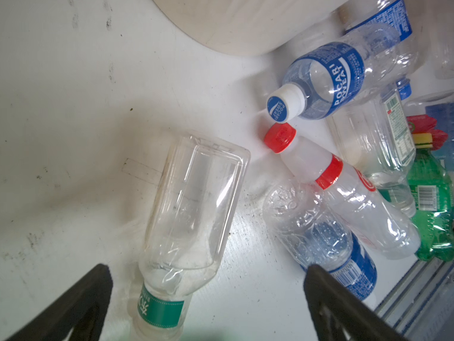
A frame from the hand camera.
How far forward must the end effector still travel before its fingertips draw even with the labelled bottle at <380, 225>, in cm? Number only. 9.6
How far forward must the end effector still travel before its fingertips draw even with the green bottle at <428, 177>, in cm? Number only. 16.3
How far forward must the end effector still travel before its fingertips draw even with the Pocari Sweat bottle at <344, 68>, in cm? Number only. 13.3
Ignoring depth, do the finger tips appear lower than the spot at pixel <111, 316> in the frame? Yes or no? no
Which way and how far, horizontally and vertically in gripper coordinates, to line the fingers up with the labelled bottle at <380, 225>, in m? 0.182 right, then 0.062 down
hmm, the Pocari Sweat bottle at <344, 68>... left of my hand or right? right
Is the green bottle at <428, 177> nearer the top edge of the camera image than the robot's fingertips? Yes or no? yes
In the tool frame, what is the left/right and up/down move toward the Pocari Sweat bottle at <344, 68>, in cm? 12.3 right, then 7.8 up
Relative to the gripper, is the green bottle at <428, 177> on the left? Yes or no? no
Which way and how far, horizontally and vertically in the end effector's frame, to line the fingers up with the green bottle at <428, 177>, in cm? 28.9 right, then 4.6 down
